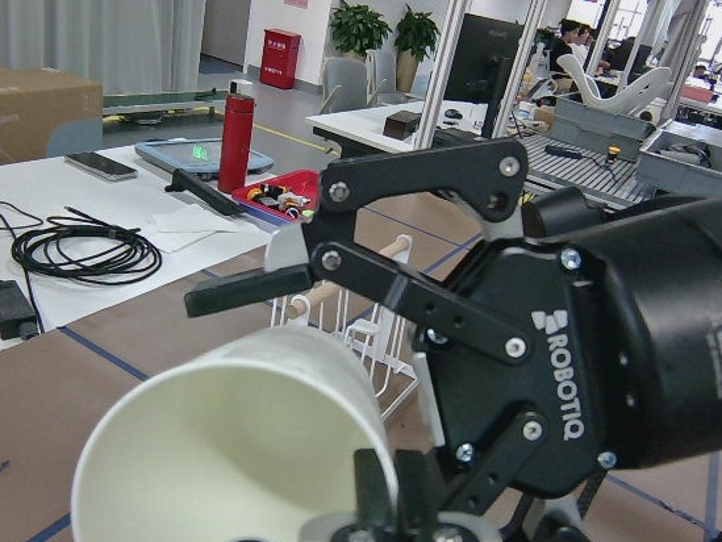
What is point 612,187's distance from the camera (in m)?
1.92

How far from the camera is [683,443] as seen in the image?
0.542ft

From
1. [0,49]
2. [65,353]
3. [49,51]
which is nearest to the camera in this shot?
[65,353]

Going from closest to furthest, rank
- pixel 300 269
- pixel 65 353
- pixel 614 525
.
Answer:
pixel 300 269, pixel 614 525, pixel 65 353

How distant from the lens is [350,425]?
0.677 feet

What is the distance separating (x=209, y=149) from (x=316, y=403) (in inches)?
56.73

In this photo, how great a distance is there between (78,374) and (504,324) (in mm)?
598

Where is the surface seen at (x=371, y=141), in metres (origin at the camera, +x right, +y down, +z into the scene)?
(0.036, -0.442, 2.077)

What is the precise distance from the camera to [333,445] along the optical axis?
20.7 cm

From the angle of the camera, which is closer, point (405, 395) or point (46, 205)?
point (405, 395)

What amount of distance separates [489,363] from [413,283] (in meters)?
0.04

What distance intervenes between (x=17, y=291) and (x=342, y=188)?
0.83 metres

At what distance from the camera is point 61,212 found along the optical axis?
114.4 centimetres

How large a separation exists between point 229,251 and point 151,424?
3.258ft

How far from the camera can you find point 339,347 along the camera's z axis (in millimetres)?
211

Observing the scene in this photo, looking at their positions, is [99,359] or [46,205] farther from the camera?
[46,205]

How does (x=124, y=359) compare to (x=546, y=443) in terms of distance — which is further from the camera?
(x=124, y=359)

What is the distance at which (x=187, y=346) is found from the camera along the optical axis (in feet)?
2.41

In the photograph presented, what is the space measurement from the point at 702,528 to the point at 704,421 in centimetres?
59.7

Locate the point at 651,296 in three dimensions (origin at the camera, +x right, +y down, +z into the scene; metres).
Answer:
(0.077, 0.007, 0.163)

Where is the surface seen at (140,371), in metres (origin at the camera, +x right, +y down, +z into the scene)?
(-0.246, 0.112, 0.675)

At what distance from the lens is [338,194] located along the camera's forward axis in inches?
6.71

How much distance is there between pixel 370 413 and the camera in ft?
0.52
